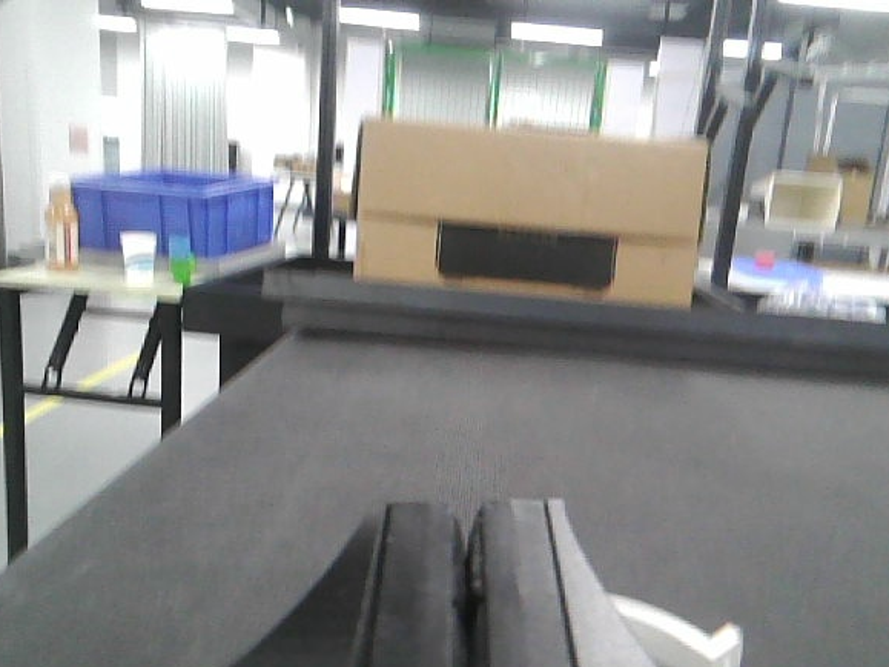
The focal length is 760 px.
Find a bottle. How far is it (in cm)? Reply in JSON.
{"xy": [62, 215], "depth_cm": 151.6}
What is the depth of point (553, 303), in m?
1.00
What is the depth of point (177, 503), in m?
0.54
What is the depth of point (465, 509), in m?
0.55
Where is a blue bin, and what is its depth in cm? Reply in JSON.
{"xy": [226, 211], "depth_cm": 168.5}
